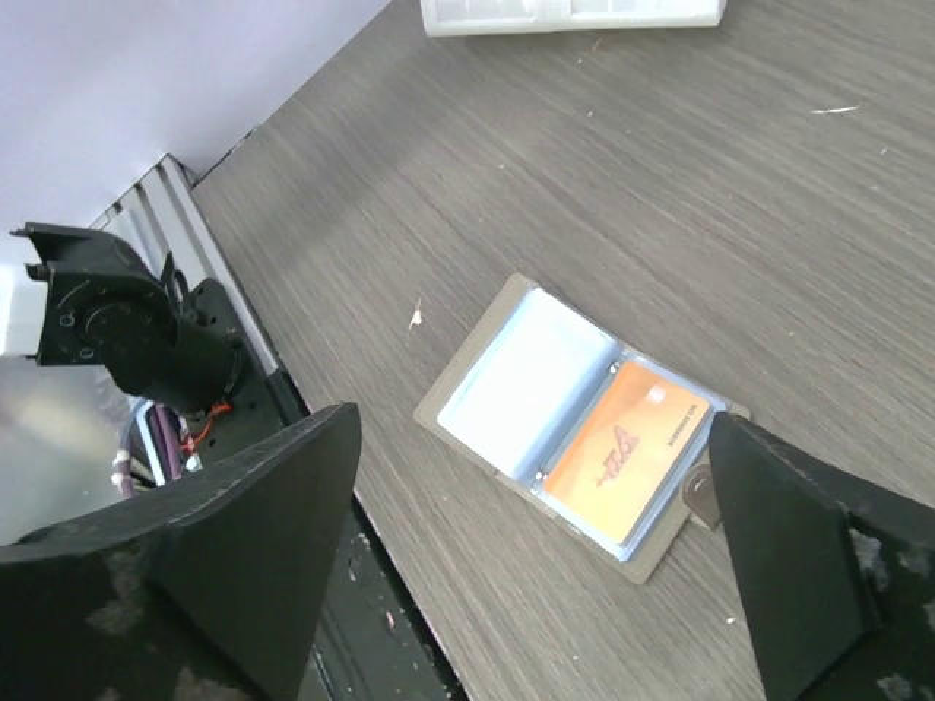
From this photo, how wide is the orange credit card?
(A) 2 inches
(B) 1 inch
A
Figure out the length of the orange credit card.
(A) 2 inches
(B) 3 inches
B
